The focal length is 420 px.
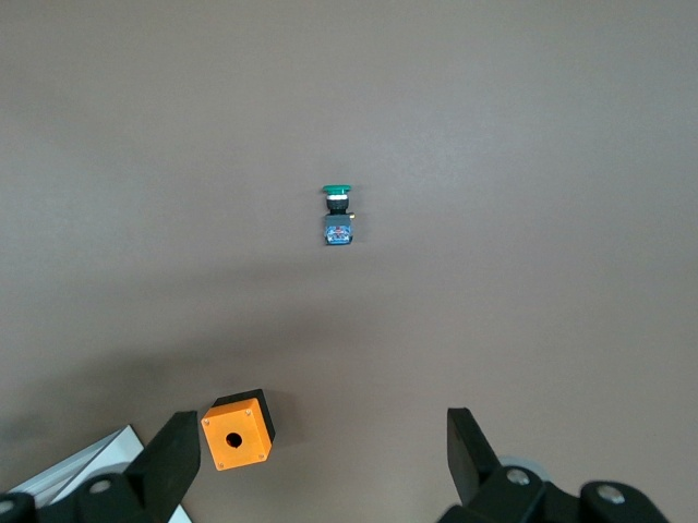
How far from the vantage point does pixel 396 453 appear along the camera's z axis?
632 mm

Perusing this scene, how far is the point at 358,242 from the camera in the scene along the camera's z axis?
584 mm

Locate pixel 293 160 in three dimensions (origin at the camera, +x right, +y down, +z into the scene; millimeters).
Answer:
(-78, -138, 569)

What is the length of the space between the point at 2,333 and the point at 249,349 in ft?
1.215

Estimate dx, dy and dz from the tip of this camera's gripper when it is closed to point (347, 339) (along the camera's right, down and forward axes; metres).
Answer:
(0.005, 0.050, 0.443)

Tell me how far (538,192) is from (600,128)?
0.369 feet

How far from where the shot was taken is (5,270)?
607mm

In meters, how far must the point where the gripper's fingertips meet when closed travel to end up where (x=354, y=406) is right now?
0.484

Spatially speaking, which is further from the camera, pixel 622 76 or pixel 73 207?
pixel 73 207

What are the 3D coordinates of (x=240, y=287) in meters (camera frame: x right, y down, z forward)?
(-0.158, 0.034, 0.600)

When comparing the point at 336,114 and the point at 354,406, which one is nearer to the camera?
the point at 336,114

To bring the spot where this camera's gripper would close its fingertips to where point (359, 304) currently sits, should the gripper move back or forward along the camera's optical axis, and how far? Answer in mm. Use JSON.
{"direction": "forward", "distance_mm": 434}

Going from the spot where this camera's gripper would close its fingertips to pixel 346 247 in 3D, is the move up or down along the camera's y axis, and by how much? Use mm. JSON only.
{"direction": "up", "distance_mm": 81}

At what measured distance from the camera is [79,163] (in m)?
0.580

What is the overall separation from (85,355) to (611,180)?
0.785 m

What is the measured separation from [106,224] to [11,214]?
138mm

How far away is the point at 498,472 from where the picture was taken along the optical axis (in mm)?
106

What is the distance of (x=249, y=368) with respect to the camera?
619 millimetres

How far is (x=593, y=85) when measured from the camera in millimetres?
539

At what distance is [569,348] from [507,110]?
34.1 cm

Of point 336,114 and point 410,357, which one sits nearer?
point 336,114

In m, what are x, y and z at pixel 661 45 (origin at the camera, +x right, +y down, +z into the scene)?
(0.391, -0.276, 0.528)

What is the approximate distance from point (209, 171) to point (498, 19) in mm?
425

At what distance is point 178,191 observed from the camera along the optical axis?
0.581m

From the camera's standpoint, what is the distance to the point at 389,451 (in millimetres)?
632
